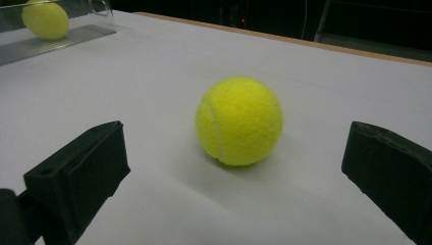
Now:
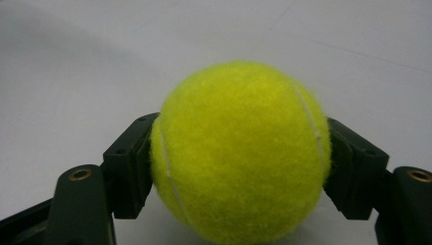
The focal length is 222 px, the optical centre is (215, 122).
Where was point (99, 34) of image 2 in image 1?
[136, 71]
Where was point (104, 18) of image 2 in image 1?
[139, 62]
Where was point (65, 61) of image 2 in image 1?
[114, 85]
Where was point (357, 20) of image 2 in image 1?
[314, 67]
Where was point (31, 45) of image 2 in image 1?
[89, 76]
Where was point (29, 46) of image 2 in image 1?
[87, 77]
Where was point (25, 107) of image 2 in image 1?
[90, 109]
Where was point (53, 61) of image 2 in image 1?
[106, 85]
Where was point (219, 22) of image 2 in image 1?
[220, 66]
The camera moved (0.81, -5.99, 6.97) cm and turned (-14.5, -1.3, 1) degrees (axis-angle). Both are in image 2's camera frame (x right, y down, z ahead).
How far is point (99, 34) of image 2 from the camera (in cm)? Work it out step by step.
Match in image 1: (136, 71)
Lens distortion: small
With the camera's turn undone = (136, 71) rotated by (14.5, 1.3, -1) degrees = (133, 9)
Shift in x = 133 - 99 = 34 px
Pixels from centre = 133 - 215 = -82 px
Depth = (focal length × move right - pixels from centre × move ahead) / shift = (222 × 0.81 - (-82) × 6.97) / 34 = (179.82 - (-571.54)) / 34 = 751.36 / 34 = 22.1 cm
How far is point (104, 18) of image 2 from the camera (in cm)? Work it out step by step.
Match in image 1: (139, 62)
Lens distortion: small
With the camera's turn undone = (139, 62) rotated by (14.5, 1.3, -1) degrees = (135, -2)
Shift in x = 135 - 104 = 31 px
Pixels from centre = 135 - 215 = -80 px
Depth = (focal length × move right - pixels from centre × move ahead) / shift = (222 × 0.81 - (-80) × 6.97) / 31 = (179.82 - (-557.6)) / 31 = 737.42 / 31 = 23.8 cm
